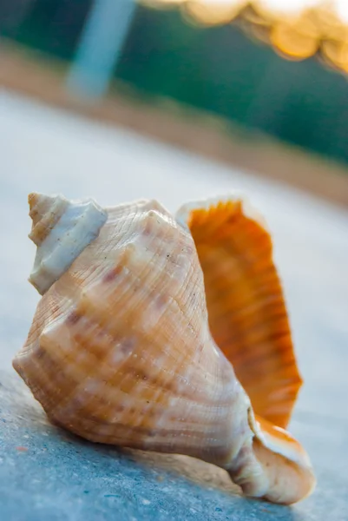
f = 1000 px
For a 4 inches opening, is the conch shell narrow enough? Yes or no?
Yes
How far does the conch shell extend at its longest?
3.9 inches
